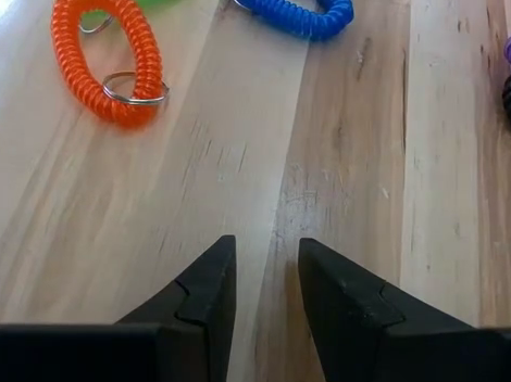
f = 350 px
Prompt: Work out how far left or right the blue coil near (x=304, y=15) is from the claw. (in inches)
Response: Looks like 0.7 in right.

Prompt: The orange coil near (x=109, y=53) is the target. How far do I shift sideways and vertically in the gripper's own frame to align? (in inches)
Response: Move 2.5 in left and 2.4 in up.

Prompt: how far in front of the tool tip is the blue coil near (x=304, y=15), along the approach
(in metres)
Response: It's 0.069 m.

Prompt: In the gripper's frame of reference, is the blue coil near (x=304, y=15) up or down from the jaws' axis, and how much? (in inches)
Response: Go 3.0 in up.

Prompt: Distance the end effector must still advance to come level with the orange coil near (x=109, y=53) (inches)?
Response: 2.5 in.

